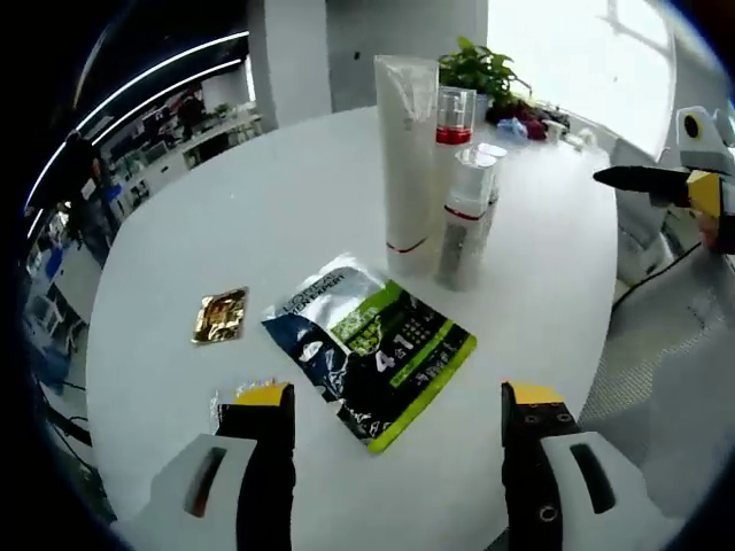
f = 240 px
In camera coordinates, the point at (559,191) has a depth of thirty-nine centimetres.
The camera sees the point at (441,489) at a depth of eleven centimetres.
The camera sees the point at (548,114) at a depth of ninety centimetres.
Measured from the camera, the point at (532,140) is sixty-seven centimetres away.
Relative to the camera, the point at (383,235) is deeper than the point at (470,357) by ten centimetres.
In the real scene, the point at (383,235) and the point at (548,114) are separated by one hundred forty centimetres, point to point.
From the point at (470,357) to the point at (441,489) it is ten centimetres.
